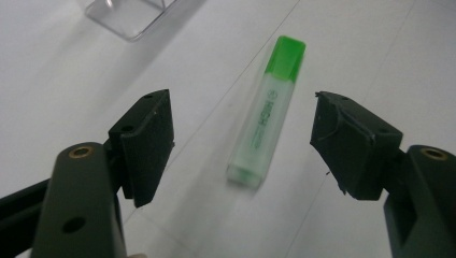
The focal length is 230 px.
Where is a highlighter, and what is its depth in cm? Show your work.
Location: (267, 113)
Opposite edges: (249, 106), (284, 118)
Span in pixels = √((284 - 249)² + (118 - 106)²) = 37 px
Real span ≈ 2.6 cm
Depth = focal length · real span / span in pixels = 230 · 2.6 / 37 = 16.2 cm
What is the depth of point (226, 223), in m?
0.147
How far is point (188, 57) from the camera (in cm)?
19.0
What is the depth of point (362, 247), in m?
0.144
